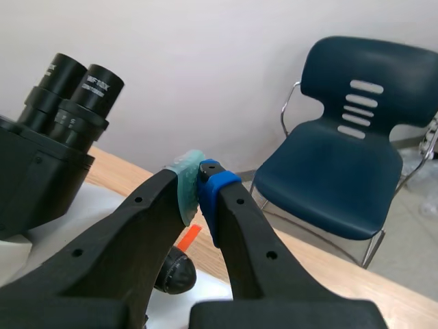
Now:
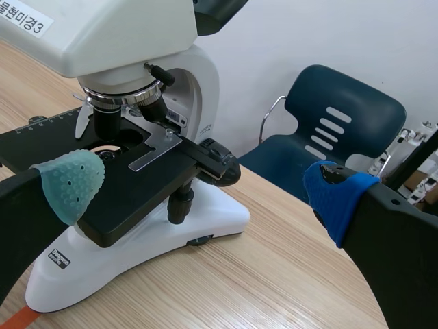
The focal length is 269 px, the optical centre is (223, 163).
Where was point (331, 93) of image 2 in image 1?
[351, 65]
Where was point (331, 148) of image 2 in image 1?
[368, 124]
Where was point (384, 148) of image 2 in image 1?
[433, 114]
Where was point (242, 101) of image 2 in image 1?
[256, 98]
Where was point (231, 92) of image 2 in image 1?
[241, 93]
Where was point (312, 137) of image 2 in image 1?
[343, 116]
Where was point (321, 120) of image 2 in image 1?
[348, 97]
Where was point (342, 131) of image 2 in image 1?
[375, 104]
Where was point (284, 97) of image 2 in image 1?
[299, 83]
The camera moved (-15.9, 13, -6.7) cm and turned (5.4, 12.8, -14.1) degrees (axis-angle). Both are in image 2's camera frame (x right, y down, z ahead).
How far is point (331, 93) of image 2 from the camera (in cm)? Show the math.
Match in image 1: (351, 65)
Lens distortion: small
Without the rotation = (351, 65) rotated by (-5.4, -12.8, 14.1) degrees = (296, 123)
Parallax in x = 296 - 331 = -35 px
Pixels from centre = 296 - 223 = 73 px
Depth = (focal length · move right - pixels from centre · move ahead) / parallax = (269 · (-15.9) - 73 · (-6.7)) / (-35) = (-4277.1 - (-489.1)) / (-35) = -3788 / (-35) = 108.2 cm
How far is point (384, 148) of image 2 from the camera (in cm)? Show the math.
Match in image 1: (433, 114)
Lens distortion: too large to triangulate
Estimated depth ≈ 103.6 cm
